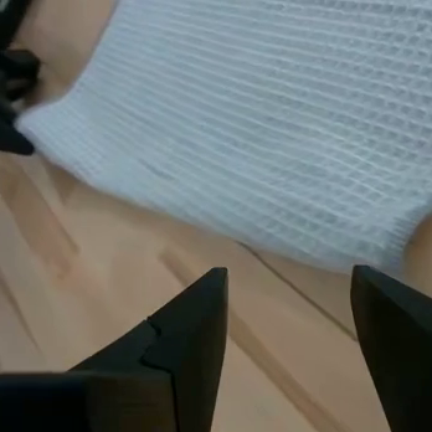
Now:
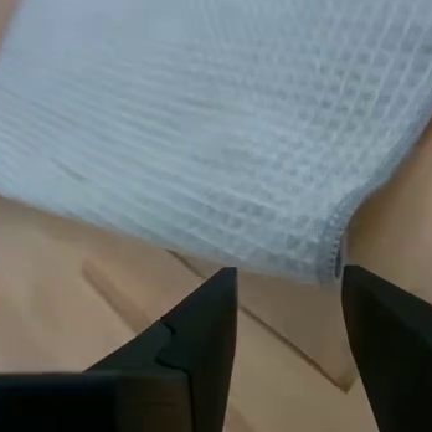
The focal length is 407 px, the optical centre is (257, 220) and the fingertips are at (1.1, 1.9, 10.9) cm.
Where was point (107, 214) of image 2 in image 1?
[191, 209]
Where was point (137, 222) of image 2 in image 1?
[219, 219]
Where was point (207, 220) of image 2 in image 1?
[286, 222]
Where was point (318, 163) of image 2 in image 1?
[384, 183]
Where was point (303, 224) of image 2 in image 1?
[371, 232]
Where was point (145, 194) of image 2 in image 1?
[228, 195]
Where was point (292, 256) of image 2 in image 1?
[361, 257]
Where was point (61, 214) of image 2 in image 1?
[146, 205]
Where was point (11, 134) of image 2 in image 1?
[101, 133]
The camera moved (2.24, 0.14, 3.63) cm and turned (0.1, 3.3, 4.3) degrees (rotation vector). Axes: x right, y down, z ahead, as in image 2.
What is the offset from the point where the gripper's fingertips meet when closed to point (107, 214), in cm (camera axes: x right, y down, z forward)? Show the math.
Same point in image 1: (191, 209)
Lens distortion: small
With the camera's turn undone = (191, 209) rotated by (-0.1, -3.3, -4.3) degrees = (166, 216)
Parallax in x = 166 - 107 = 59 px
Pixels from centre = 166 - 257 = -91 px
Depth = (focal length * move right - pixels from centre * move ahead) / parallax = (407 * 2.24 - (-91) * 3.63) / 59 = (911.68 - (-330.33)) / 59 = 1242.01 / 59 = 21.1 cm
Right of the camera = (x - centre x) * depth / focal length = (107 - 257) * 21.1 / 407 = -7.8 cm
Down from the camera = (y - centre y) * depth / focal length = (214 - 220) * 21.1 / 407 = -0.3 cm
From the fingertips = (right, down, depth) - fingertips = (-7.8, -0.3, 21.1) - (1.1, 1.9, 10.9) = (-8.9, -2.2, 10.2) cm
Would the fingertips close on that exact spot? no
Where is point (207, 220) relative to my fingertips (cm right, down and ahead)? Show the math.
Same point in image 1: (286, 222)
Lens distortion: small
With the camera's turn undone = (286, 222) rotated by (-0.1, -3.3, -4.3) degrees = (263, 221)
Parallax in x = 263 - 207 = 56 px
Pixels from centre = 263 - 257 = 6 px
Depth = (focal length * move right - pixels from centre * move ahead) / parallax = (407 * 2.24 - 6 * 3.63) / 56 = (911.68 - 21.78) / 56 = 889.9 / 56 = 15.9 cm
Right of the camera = (x - centre x) * depth / focal length = (207 - 257) * 15.9 / 407 = -2.0 cm
Down from the camera = (y - centre y) * depth / focal length = (220 - 220) * 15.9 / 407 = 0.0 cm
From the fingertips = (right, down, depth) - fingertips = (-2.0, 0.0, 15.9) - (1.1, 1.9, 10.9) = (-3.1, -1.9, 5.0) cm
Would the fingertips close on that exact spot? no
